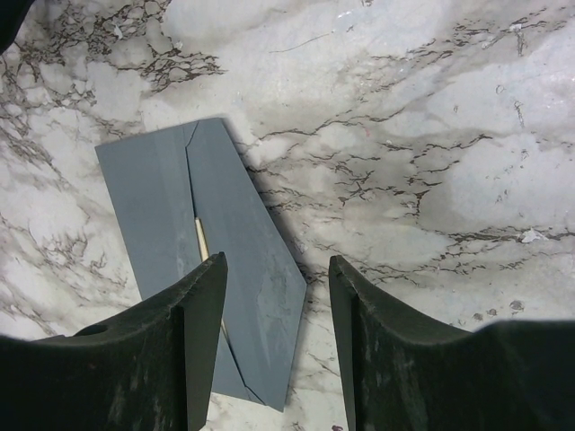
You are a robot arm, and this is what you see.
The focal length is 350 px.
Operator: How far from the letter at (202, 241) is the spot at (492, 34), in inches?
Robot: 8.2 inches
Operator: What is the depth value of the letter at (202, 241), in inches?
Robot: 10.1 inches
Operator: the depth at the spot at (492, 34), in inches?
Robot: 5.9 inches
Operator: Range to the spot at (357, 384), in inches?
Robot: 3.4 inches
